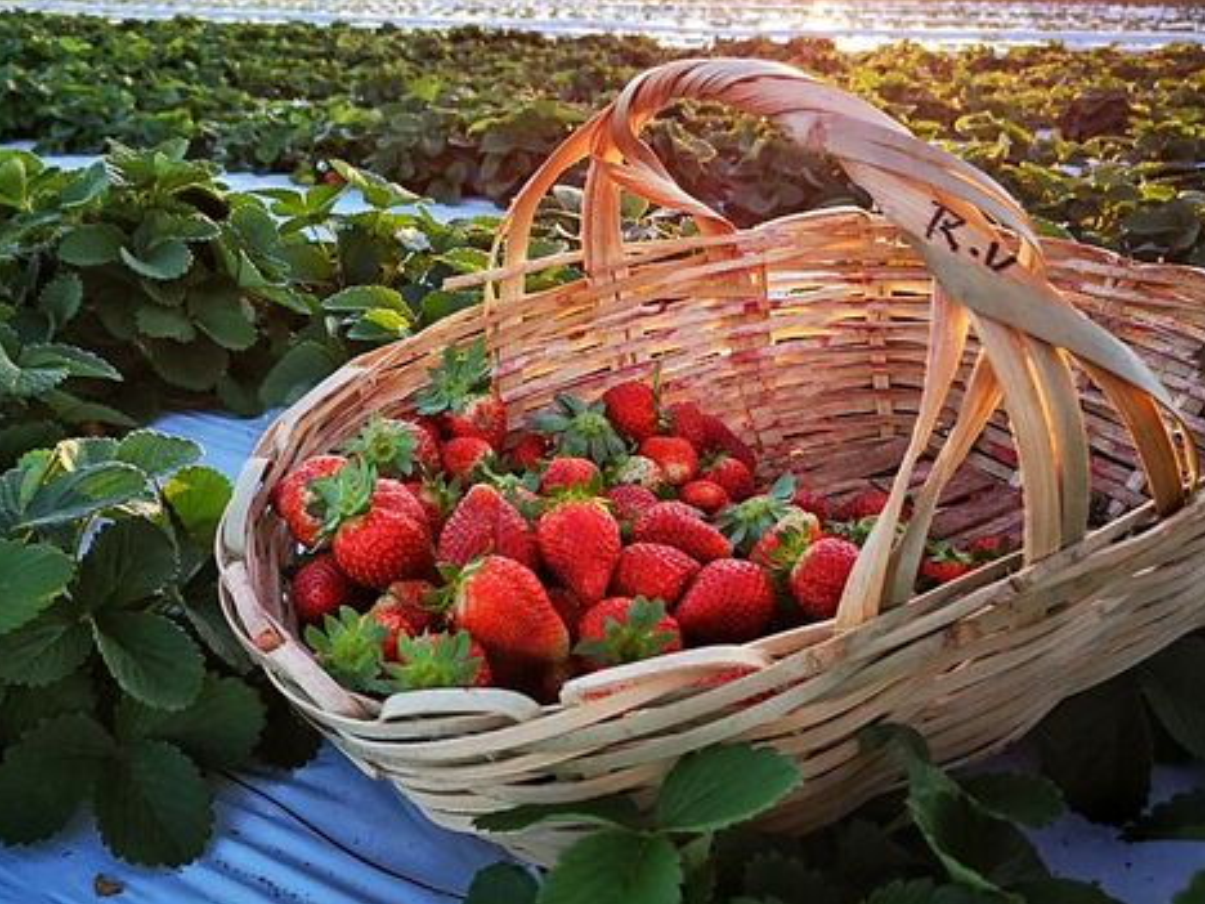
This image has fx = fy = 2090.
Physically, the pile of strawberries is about 269mm in length.
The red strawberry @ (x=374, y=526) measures 38mm across.
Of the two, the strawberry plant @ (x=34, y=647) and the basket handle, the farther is the strawberry plant.
